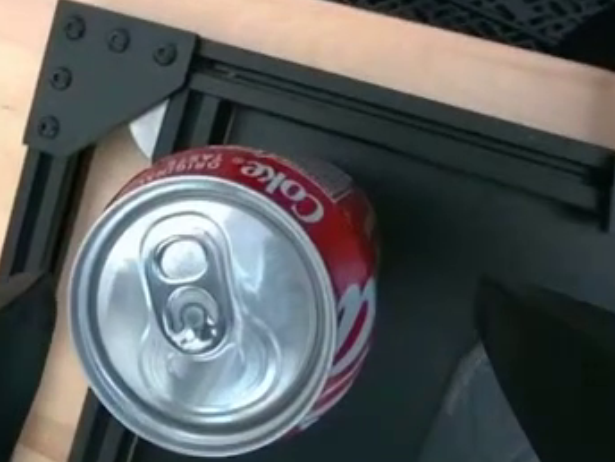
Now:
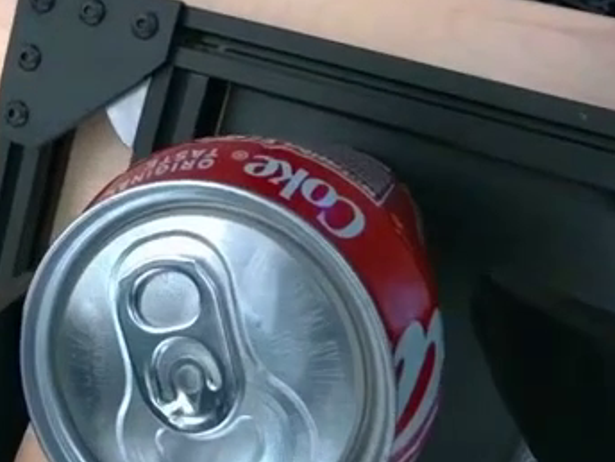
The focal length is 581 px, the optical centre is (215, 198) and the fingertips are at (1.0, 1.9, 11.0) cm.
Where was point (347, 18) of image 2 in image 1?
[337, 52]
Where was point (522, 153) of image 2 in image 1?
[479, 166]
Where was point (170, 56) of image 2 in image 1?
[187, 80]
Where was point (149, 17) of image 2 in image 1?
[168, 46]
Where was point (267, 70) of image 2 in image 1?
[268, 94]
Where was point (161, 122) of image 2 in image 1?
[177, 136]
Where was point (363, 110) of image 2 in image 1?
[347, 128]
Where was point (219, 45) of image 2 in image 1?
[228, 72]
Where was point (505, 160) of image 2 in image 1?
[464, 171]
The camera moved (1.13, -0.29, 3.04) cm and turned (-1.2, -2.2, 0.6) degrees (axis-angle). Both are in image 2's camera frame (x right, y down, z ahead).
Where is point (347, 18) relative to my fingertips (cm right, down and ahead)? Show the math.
Match in image 1: (337, 52)
Lens distortion: small
Without the rotation = (337, 52) rotated by (1.2, 2.2, -0.6) degrees = (360, 36)
Shift in y = 36 − 18 = 18 px
Pixels from centre = 36 − 198 = -162 px
Depth = (focal length × move down − pixels from centre × move ahead) ÷ shift = (581 × (-0.29) − (-162) × 3.04) ÷ 18 = (-168.49 − (-492.48)) ÷ 18 = 323.99 ÷ 18 = 18.0 cm
Right of the camera = (x − centre x) × depth ÷ focal length = (347 − 215) × 18.0 ÷ 581 = 4.1 cm
Down from the camera = (y − centre y) × depth ÷ focal length = (18 − 198) × 18.0 ÷ 581 = -5.6 cm
From the fingertips = (right, down, depth) − fingertips = (4.1, -5.6, 18.0) − (1.0, 1.9, 11.0) = (3.1, -7.5, 7.0) cm
Is that point where the fingertips would close? no
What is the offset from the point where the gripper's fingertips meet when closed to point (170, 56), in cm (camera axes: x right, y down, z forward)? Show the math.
Match in image 1: (187, 80)
Lens distortion: small
Without the rotation = (187, 80) rotated by (1.2, 2.2, -0.6) degrees = (208, 68)
Shift in x = 208 − 170 = 38 px
Pixels from centre = 208 − 215 = -7 px
Depth = (focal length × move right − pixels from centre × move ahead) ÷ shift = (581 × 1.13 − (-7) × 3.04) ÷ 38 = (656.53 − (-21.28)) ÷ 38 = 677.81 ÷ 38 = 17.8 cm
Right of the camera = (x − centre x) × depth ÷ focal length = (170 − 215) × 17.8 ÷ 581 = -1.4 cm
Down from the camera = (y − centre y) × depth ÷ focal length = (56 − 198) × 17.8 ÷ 581 = -4.4 cm
From the fingertips = (right, down, depth) − fingertips = (-1.4, -4.4, 17.8) − (1.0, 1.9, 11.0) = (-2.4, -6.3, 6.8) cm
Is that point where the fingertips would close? no
